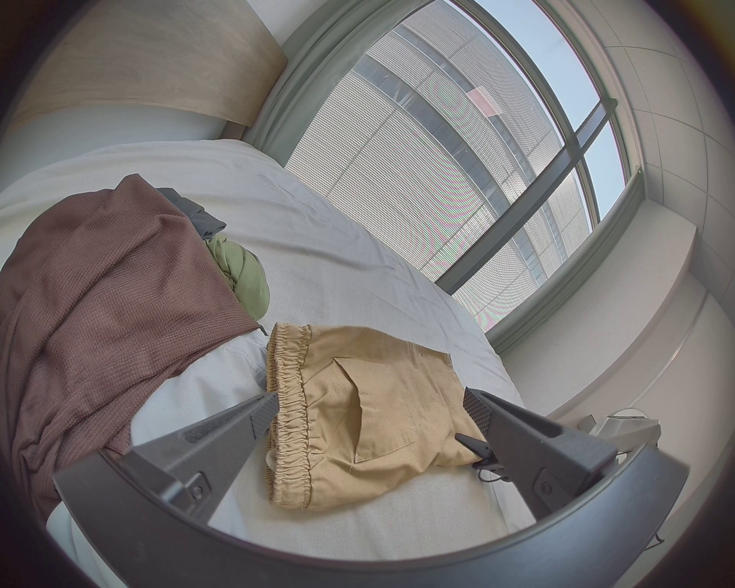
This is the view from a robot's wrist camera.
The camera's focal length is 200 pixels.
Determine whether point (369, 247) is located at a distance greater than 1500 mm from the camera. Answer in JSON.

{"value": false}

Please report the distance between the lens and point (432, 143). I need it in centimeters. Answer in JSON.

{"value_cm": 92.6}

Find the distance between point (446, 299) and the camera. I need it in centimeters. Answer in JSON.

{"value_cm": 118.2}

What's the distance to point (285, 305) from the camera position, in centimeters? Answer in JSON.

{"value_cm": 28.6}

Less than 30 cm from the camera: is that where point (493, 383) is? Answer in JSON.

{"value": false}

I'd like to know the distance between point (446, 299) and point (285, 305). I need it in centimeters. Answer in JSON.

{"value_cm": 108.7}

